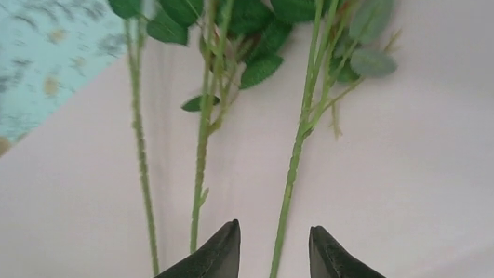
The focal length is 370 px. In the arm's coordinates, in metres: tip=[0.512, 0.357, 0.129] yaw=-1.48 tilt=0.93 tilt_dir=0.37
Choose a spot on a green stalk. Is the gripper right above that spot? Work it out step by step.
Green stalk: at (134, 60)
Going straight down, the gripper lands at: (331, 215)
Error right in the picture: about -0.157 m
Error up in the picture: about 0.121 m
Picture right, in the arm's axes = (cos(yaw), sin(yaw)) = (cos(-1.48), sin(-1.48)) = (0.091, -0.996)
Picture up, in the arm's axes = (-sin(yaw), cos(yaw)) = (0.996, 0.091)
Move = error right * picture right + error up * picture up = -0.157 * (0.091, -0.996) + 0.121 * (0.996, 0.091) = (0.106, 0.167) m
Target = tip + move = (0.512, 0.357) + (0.106, 0.167) = (0.618, 0.524) m
Distance to move = sqrt(0.106^2 + 0.167^2) = 0.198 m
Lined up (within 0.02 m)? 0.198 >= 0.02, so no
